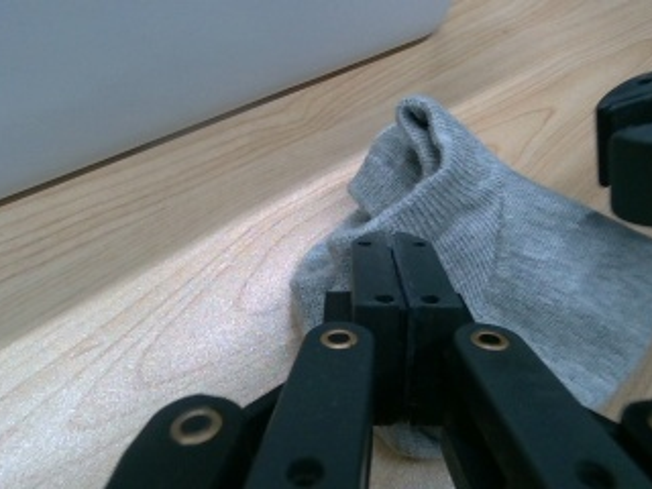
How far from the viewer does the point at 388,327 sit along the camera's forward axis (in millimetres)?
74

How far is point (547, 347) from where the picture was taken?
10.5cm

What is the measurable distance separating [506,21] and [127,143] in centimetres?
22.7

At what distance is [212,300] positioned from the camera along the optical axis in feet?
0.40

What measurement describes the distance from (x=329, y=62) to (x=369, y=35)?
0.077 feet

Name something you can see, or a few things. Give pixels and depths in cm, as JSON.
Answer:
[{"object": "sock", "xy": [524, 245], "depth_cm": 11.3}]

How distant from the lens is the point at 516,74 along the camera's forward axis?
0.721ft

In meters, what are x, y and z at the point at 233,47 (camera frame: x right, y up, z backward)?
(-0.030, 0.065, -0.147)

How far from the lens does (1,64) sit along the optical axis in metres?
0.11

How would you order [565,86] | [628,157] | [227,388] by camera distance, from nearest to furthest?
[628,157] < [227,388] < [565,86]

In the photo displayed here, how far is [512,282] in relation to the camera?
11.0cm

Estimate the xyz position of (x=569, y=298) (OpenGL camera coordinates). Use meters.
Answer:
(0.060, -0.013, -0.106)

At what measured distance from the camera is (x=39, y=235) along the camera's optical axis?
129 millimetres

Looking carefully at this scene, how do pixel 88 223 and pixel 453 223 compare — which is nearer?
pixel 453 223

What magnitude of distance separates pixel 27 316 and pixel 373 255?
0.09 meters

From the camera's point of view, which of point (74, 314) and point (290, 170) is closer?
point (74, 314)

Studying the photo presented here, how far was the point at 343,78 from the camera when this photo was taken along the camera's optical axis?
197mm
